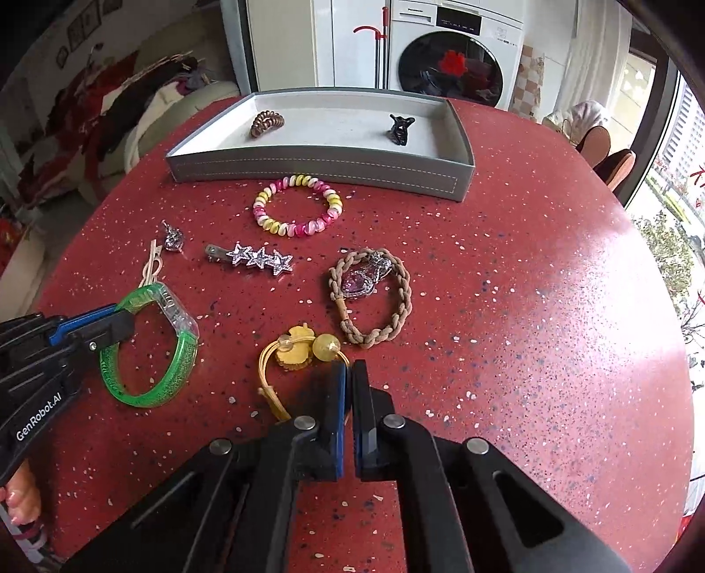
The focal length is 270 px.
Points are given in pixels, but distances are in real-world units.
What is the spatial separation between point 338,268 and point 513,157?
29.1 cm

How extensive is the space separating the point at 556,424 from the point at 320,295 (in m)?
0.160

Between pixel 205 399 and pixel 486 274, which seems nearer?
pixel 205 399

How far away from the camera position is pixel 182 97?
707 millimetres

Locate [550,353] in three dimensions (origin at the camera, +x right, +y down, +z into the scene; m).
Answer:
(0.127, 0.032, 0.130)

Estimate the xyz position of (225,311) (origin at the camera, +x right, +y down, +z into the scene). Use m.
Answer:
(-0.071, 0.006, 0.150)

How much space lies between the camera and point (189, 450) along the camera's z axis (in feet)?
0.352

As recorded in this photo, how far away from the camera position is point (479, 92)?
34.45 inches

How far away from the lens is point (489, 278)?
16.0 centimetres

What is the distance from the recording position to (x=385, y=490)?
3.93 inches

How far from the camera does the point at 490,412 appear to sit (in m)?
0.116

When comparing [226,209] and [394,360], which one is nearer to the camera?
[394,360]

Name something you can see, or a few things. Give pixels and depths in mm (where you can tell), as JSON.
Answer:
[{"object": "yellow hair tie", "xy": [282, 348]}, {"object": "charm", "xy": [358, 284], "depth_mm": 149}]

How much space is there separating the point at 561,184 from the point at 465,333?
0.279 meters

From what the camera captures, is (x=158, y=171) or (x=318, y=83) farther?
(x=318, y=83)

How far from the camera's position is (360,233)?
18.0 cm

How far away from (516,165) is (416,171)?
0.568 ft

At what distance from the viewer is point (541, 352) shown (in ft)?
0.429
